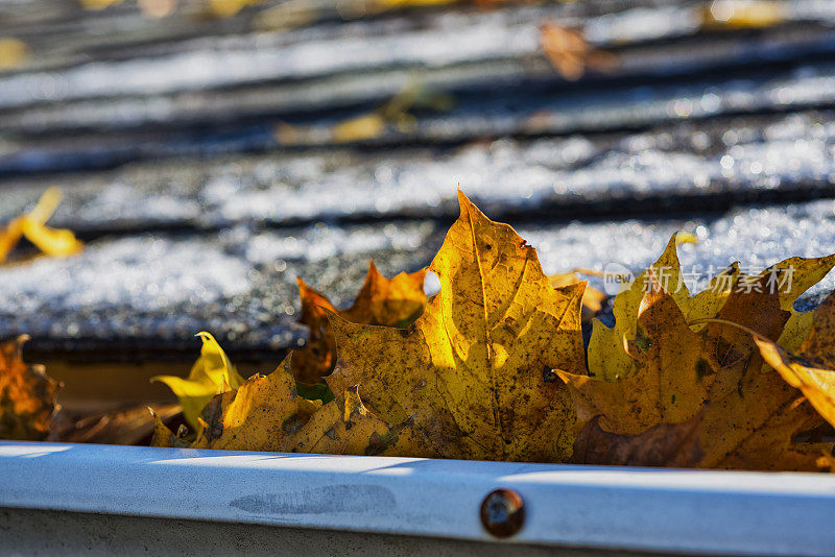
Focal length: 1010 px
Is the camera closer to the metal screw than to the yellow maple leaf near (475, 353)?
Answer: yes
Please tell me the depth of the small yellow leaf near (203, 379) as seen from the camera. Give it in centimeters. A rough figure will do. Number only.
Answer: 27
Depth reading at the surface at (562, 357) (centimeters)? A rough figure will do. Number only.
Answer: 24
Tell me the distance between the camera and the autumn leaf near (289, 421). Give it in centimeters. A rough figure will do. Number only.
Answer: 25
What depth would a depth sensor at the camera report for the surface at (461, 434) (centimeters)? A rough figure will do. Number only.
Answer: 25
Is the surface at (461, 310) nearer than 35 centimeters to the camera or not?
Answer: yes
What's the depth of the surface at (657, 317) in this frame (centimeters)? A rough figure will do. Number only.
Answer: 24
